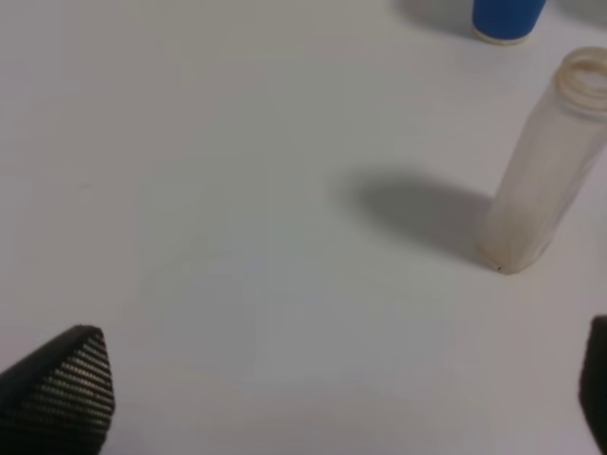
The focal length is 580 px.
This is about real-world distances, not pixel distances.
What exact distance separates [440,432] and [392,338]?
6.0 cm

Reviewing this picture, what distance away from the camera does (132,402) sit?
33.0cm

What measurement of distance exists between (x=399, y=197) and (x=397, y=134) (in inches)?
2.70

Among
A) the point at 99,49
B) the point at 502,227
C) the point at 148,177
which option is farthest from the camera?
the point at 99,49

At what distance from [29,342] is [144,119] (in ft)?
0.687

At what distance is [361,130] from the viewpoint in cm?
47.1

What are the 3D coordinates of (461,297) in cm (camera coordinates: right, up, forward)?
(10.1, -4.7, 36.9)

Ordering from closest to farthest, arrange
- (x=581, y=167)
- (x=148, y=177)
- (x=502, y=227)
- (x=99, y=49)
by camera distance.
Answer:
(x=581, y=167) → (x=502, y=227) → (x=148, y=177) → (x=99, y=49)

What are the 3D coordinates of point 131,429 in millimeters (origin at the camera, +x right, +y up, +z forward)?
(-94, -113, 319)

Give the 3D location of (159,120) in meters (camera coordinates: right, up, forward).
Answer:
(-0.120, 0.087, 0.485)

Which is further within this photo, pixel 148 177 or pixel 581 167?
pixel 148 177

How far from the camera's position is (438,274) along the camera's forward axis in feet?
1.248

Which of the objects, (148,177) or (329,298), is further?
(148,177)

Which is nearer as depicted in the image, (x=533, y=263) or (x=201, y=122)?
(x=533, y=263)

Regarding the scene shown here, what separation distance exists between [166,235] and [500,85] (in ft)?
1.017

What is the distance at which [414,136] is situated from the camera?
46.4 cm

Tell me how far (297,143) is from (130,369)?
21.6cm

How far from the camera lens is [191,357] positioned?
1.137ft

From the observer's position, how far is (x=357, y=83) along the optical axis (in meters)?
0.508

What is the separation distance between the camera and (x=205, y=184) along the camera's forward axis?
43.8 centimetres

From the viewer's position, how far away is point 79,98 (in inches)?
19.96

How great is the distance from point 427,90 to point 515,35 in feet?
0.326

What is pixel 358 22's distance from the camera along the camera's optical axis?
0.567 meters
